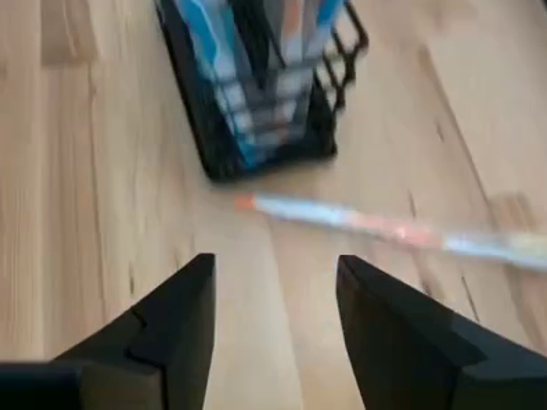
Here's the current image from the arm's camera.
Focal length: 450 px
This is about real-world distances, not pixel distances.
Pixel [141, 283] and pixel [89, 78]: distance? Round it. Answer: The real-world distance between pixel [141, 283] and pixel [89, 78] is approximately 15 cm.
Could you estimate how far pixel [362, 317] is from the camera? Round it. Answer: Looking through the camera, pixel [362, 317] is about 9 cm away.
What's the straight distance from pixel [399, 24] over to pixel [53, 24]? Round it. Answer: In the real scene, pixel [399, 24] and pixel [53, 24] are separated by 25 cm, point to point.
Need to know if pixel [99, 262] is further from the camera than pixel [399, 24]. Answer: no
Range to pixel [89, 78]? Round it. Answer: Pixel [89, 78] sits 29 cm from the camera.
